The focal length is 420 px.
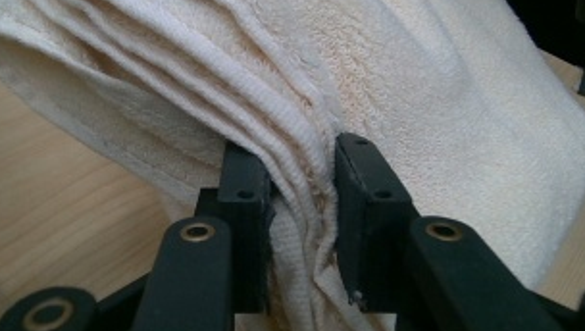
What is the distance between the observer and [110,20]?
8.9 centimetres

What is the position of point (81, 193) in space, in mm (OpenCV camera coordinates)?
(-129, 17, 244)

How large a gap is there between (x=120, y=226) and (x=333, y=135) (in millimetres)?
180

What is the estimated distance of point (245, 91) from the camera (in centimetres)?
8.7

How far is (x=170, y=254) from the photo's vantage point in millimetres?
63

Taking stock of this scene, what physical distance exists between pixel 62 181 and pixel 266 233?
212 millimetres

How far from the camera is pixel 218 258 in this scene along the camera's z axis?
2.47 inches

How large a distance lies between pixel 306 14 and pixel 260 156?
1.47 inches

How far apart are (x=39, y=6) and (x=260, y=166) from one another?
66 millimetres

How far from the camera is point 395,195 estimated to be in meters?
0.078

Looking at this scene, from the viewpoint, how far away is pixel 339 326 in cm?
9.6

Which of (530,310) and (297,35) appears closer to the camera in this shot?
(530,310)

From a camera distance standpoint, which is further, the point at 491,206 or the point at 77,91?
the point at 491,206

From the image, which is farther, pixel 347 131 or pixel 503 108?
pixel 503 108

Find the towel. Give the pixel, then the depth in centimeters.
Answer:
[308, 104], 9.7 centimeters

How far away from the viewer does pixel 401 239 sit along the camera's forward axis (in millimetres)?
79

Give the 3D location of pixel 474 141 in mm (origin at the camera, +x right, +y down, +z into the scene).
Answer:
(55, -8, 133)

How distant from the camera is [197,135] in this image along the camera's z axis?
0.095 meters
